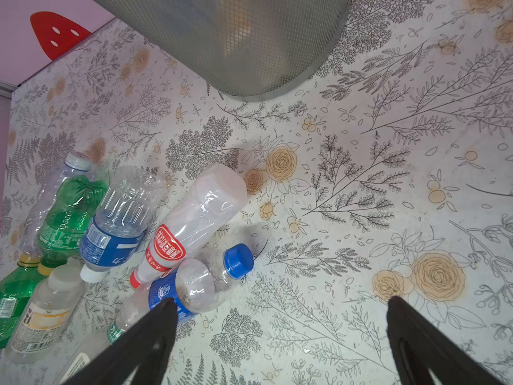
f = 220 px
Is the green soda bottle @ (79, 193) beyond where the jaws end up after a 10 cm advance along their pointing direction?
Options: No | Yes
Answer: Yes
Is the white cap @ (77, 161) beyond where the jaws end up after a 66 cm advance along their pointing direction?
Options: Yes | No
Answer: No
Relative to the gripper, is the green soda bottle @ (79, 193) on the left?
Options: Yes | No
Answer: Yes
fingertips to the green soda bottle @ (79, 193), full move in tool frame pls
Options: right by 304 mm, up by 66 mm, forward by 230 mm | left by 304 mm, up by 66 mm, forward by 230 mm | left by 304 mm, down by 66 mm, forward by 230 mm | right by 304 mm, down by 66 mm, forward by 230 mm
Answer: left by 304 mm, down by 66 mm, forward by 230 mm
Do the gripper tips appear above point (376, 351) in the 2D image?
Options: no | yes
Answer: yes
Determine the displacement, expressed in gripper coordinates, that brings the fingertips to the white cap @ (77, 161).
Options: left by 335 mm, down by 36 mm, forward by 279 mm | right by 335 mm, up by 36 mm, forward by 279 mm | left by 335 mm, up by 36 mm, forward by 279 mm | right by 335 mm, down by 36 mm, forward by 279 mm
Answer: left by 335 mm, down by 36 mm, forward by 279 mm
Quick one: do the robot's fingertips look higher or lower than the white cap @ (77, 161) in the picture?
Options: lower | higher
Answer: lower
